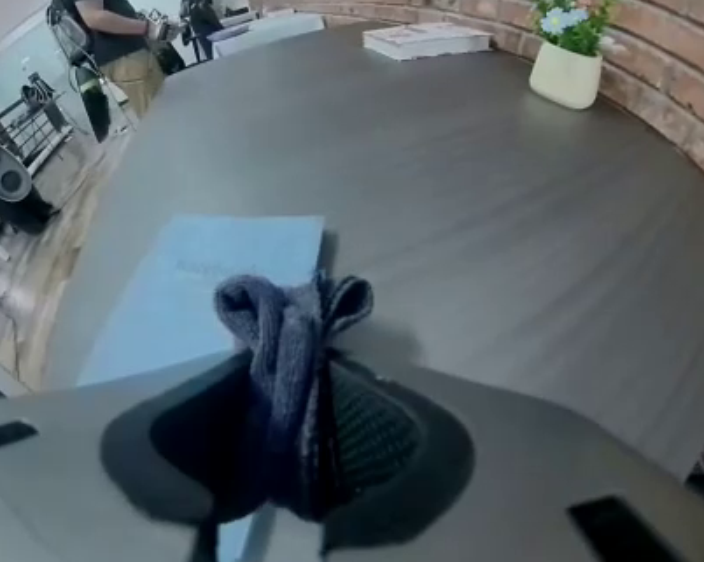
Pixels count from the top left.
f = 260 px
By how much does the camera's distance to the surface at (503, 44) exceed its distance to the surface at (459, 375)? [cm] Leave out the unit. 27.2
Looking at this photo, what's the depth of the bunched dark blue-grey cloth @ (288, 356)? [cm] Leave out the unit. 9.2
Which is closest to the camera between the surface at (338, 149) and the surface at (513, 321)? surface at (513, 321)
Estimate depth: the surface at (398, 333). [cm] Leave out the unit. 16.1
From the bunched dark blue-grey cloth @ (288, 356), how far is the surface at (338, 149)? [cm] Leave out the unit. 23.4
